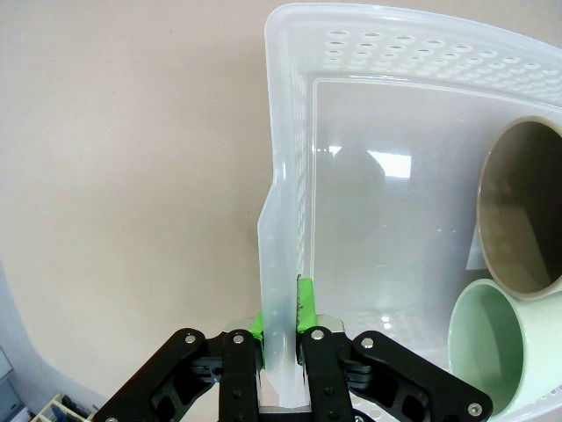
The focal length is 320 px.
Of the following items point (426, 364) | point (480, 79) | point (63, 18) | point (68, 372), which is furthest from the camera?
point (68, 372)

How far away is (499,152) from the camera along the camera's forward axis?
16.0 cm

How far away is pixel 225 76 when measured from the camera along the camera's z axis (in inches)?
7.90

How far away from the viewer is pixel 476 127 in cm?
17.4

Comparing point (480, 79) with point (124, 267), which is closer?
point (480, 79)

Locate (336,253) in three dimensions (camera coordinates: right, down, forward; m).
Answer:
(0.039, 0.026, 0.218)

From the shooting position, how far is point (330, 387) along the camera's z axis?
83 mm

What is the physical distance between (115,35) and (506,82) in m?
0.288

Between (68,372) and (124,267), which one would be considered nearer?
(124,267)

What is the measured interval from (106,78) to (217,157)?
4.83 inches

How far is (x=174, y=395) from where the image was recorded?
0.291 ft

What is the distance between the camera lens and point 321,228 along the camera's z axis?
0.724 ft

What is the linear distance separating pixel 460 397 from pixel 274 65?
12.5 cm

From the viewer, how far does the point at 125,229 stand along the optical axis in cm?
25.9

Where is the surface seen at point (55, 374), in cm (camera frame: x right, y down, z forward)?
(-39.1, 27.5, 40.3)

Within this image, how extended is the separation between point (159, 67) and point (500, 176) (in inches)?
9.78

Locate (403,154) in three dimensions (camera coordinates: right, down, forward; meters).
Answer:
(0.078, -0.039, 0.189)

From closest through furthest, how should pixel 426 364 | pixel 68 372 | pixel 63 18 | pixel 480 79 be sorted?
pixel 426 364 < pixel 480 79 < pixel 63 18 < pixel 68 372

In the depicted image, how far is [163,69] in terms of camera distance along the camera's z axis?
0.207 m

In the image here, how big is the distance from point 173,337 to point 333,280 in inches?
5.65

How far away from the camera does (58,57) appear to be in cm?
22.3

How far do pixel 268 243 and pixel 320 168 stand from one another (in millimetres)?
102

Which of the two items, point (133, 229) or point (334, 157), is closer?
point (334, 157)
